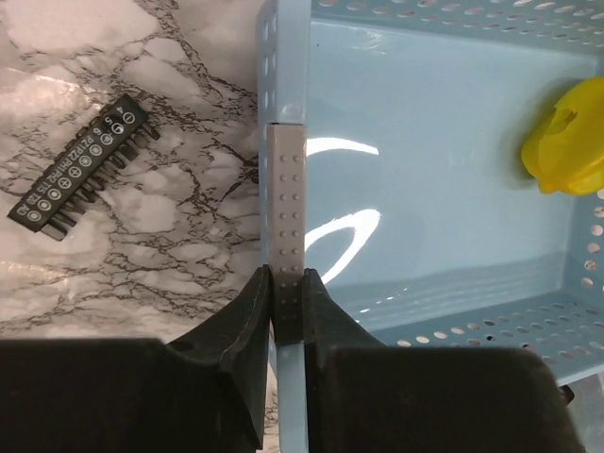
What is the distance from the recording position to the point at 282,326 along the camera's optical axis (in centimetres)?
13.4

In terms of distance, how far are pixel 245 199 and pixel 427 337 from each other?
160mm

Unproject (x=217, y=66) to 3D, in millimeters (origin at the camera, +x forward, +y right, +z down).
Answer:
(185, -44, -83)

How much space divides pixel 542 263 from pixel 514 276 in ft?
0.100

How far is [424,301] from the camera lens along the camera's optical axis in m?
0.277

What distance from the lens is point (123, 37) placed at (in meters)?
0.167

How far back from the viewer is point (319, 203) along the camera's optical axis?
8.75 inches

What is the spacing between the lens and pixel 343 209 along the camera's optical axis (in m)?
0.230

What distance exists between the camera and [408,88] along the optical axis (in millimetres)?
222

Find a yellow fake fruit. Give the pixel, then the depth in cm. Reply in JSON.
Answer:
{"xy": [571, 137], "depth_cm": 23.7}

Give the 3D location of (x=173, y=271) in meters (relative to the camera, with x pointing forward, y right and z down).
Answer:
(0.210, -0.075, 0.023)

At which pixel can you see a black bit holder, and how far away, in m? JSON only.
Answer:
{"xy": [83, 165], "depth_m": 0.169}

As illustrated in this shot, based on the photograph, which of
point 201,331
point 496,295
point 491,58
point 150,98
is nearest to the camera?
point 201,331

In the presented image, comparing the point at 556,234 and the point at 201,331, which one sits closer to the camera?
the point at 201,331

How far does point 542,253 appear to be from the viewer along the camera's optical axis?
309 millimetres

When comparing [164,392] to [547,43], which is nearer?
[164,392]

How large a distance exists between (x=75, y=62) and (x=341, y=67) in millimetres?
130

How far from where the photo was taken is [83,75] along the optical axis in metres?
0.166

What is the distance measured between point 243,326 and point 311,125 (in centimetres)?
14.6
